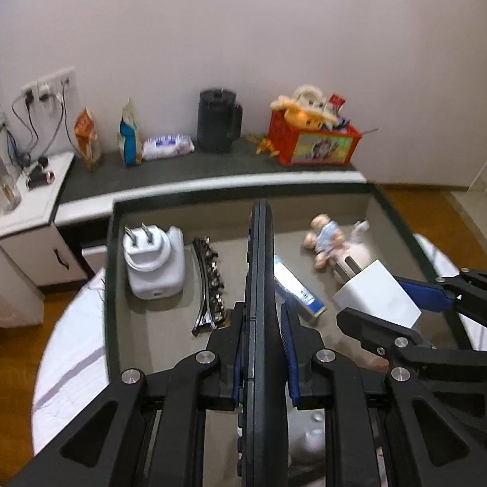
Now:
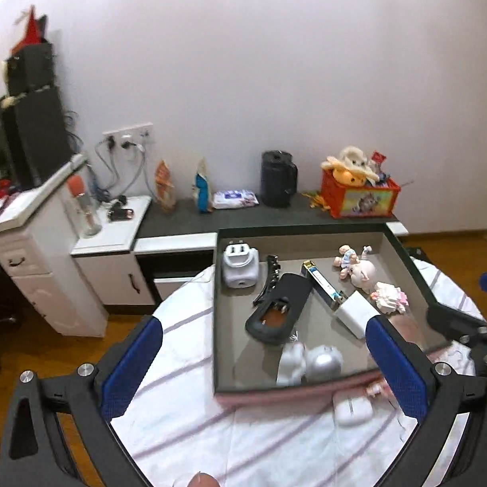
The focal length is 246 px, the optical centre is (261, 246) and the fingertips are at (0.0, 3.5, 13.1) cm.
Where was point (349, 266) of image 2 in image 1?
[330, 250]
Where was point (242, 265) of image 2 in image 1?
[153, 267]
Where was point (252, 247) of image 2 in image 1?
[173, 228]
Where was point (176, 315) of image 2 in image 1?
[67, 354]
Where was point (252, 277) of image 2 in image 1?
[172, 283]
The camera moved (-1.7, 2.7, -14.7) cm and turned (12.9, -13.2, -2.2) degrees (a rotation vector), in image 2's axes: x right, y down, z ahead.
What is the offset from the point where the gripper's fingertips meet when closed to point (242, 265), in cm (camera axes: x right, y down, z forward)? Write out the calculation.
Match in image 1: (153, 267)
Lens distortion: small
With the camera's turn undone = (153, 267) rotated by (-12.9, 13.2, 2.2) degrees = (211, 318)
Parallax in y = 318 - 265 = 53 px
Pixels from centre = 318 - 246 = 72 px
Depth = (focal length * move down - pixels from centre * move ahead) / parallax = (246 * 2.7 - 72 * (-14.7)) / 53 = (664.2 - (-1058.4)) / 53 = 1722.6 / 53 = 32.5 cm
Right of the camera = (x - centre x) * depth / focal length = (242 - 261) * 32.5 / 246 = -2.5 cm
Down from the camera = (y - centre y) * depth / focal length = (265 - 246) * 32.5 / 246 = 2.5 cm
Offset = (right, down, depth) - fingertips = (-2.5, 2.5, 32.5) - (0.0, 3.5, 13.1) = (-2.5, -1.0, 19.4) cm
Would closing now pinch that exact spot? no
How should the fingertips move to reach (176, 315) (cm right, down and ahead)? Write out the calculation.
Match in image 1: (67, 354)
Lens distortion: too large to triangulate
Depth ≈ 31.0 cm
Right of the camera ≈ -11.6 cm
Down from the camera ≈ 9.3 cm
Offset = (right, down, depth) - fingertips = (-11.6, 9.3, 31.0) - (0.0, 3.5, 13.1) = (-11.6, 5.8, 17.9) cm
Would closing now pinch that exact spot? no
